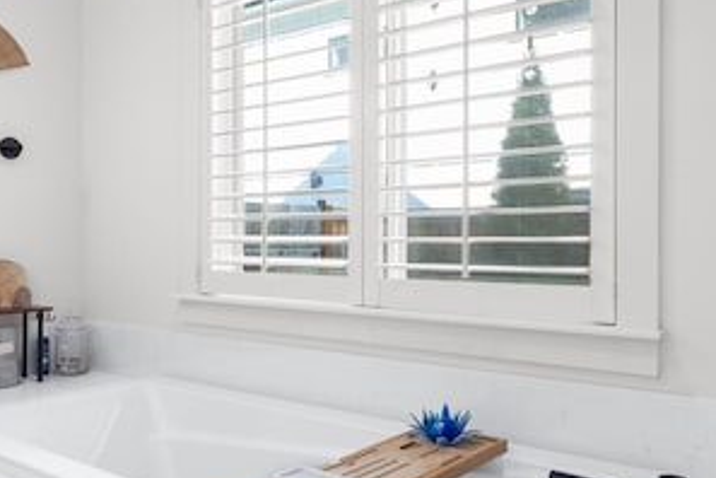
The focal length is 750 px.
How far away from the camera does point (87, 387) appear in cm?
265

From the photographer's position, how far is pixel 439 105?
2058 mm

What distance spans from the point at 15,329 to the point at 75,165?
74cm

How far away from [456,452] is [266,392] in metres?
0.89

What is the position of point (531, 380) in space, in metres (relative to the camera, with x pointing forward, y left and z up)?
(1.91, -0.44, -0.36)

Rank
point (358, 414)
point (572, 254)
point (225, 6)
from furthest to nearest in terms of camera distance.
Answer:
point (225, 6) > point (358, 414) > point (572, 254)

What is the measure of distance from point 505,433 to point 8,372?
1.88 m

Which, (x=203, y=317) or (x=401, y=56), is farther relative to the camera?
(x=203, y=317)

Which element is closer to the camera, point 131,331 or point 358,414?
point 358,414

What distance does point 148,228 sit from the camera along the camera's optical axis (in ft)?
9.51

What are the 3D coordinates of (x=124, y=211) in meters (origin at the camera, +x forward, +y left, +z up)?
(2.99, 0.95, 0.11)

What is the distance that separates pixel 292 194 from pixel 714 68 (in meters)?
1.24

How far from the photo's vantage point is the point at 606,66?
1.81 m

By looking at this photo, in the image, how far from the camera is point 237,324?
2.58 m

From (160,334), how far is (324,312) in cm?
83

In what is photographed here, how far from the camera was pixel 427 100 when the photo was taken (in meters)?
2.10

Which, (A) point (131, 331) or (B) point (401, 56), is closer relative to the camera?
(B) point (401, 56)

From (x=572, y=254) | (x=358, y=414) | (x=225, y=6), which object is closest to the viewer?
(x=572, y=254)

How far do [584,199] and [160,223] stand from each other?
1.65 m

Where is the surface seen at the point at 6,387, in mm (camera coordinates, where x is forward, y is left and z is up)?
(2710, 1326, -560)

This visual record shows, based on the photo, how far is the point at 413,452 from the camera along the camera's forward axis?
177 cm

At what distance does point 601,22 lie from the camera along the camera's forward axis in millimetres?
1815

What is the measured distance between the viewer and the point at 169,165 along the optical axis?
111 inches
